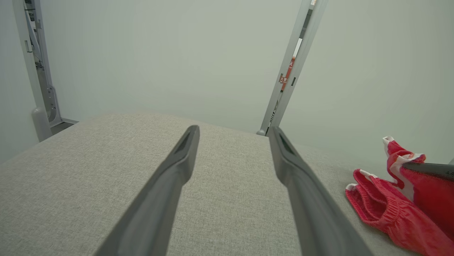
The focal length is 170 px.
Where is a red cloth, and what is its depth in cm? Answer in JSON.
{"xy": [387, 211], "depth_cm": 23.2}
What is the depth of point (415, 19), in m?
0.569
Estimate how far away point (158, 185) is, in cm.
6.6
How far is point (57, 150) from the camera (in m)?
0.281
